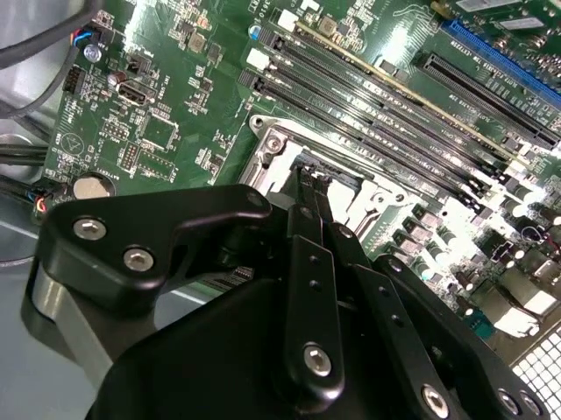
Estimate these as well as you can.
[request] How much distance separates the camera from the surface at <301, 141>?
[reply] Maybe 18.8 cm.
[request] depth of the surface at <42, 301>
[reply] The surface at <42, 301> sits about 7.4 cm away.
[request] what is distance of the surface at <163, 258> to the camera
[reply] It's roughly 7.5 cm from the lens.
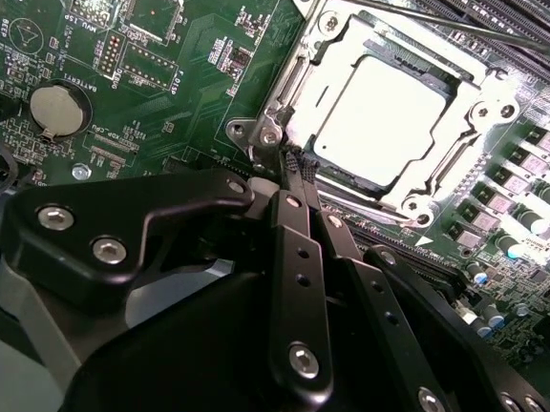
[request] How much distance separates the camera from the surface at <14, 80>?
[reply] Maybe 14.0 cm.
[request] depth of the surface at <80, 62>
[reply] The surface at <80, 62> sits about 13.8 cm away.
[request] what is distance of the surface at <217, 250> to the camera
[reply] It's roughly 11.2 cm from the lens.
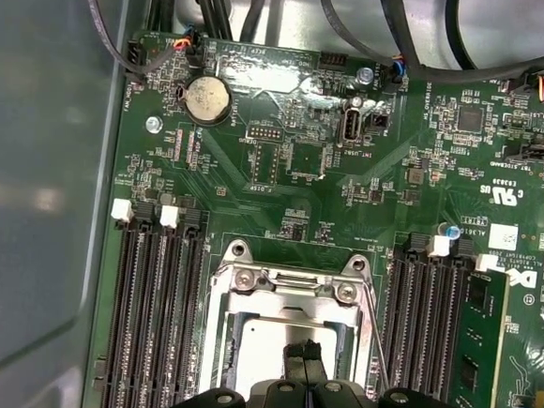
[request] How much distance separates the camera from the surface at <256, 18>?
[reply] Maybe 18.8 cm.
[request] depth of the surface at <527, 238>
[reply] The surface at <527, 238> sits about 17.3 cm away.
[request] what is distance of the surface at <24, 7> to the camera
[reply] It's roughly 10.8 cm from the lens.
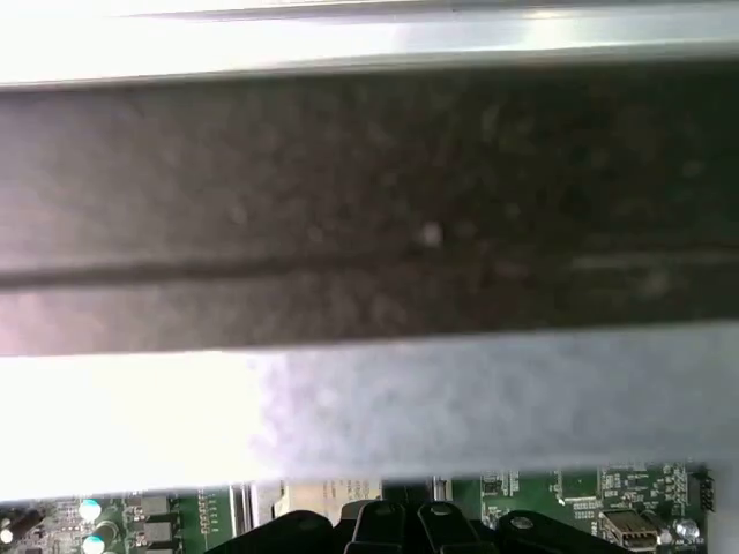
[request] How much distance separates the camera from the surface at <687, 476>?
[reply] Maybe 17.7 cm.
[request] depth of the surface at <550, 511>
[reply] The surface at <550, 511> sits about 17.7 cm away.
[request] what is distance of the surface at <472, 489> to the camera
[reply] It's roughly 17.5 cm from the lens.
